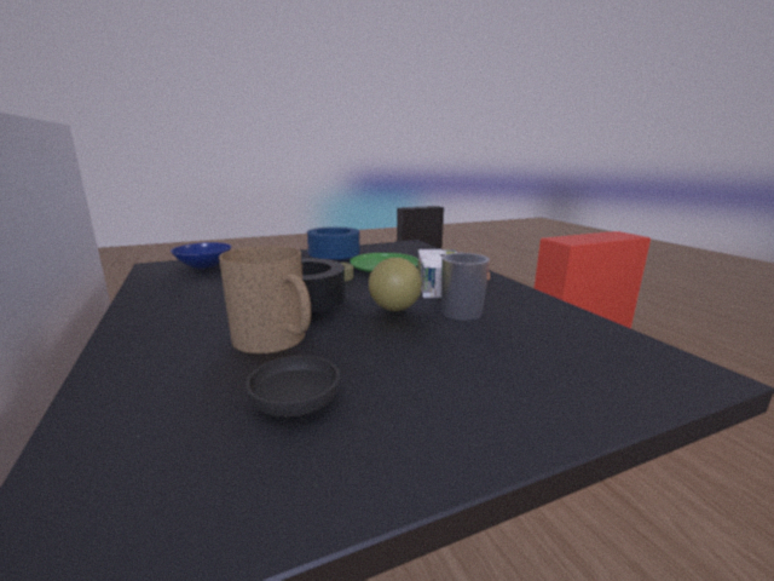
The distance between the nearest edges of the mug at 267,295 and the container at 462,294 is 18 centimetres.
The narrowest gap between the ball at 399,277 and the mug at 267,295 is 10 centimetres.
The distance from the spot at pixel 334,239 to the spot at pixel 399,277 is 33 centimetres.
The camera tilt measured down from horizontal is 19 deg.
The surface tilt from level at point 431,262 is 1 deg.
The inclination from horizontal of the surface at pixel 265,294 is 89 deg.
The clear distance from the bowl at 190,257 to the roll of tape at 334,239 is 15 centimetres.
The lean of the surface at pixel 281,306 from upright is 1 deg.
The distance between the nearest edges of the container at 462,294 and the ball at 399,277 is 3 centimetres.
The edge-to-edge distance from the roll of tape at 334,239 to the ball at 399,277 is 26 centimetres.
